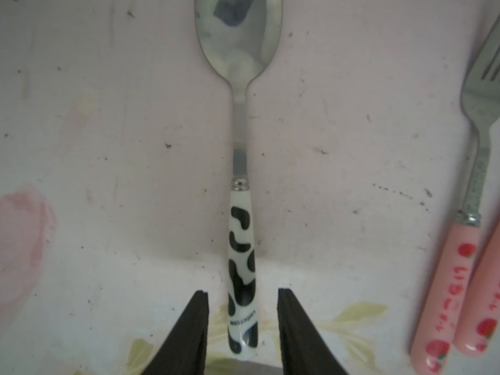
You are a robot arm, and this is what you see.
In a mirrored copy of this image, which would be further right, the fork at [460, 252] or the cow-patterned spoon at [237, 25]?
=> The cow-patterned spoon
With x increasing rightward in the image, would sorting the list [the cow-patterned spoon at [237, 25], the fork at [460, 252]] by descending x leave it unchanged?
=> No
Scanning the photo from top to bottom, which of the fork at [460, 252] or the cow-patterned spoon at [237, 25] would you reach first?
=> The cow-patterned spoon
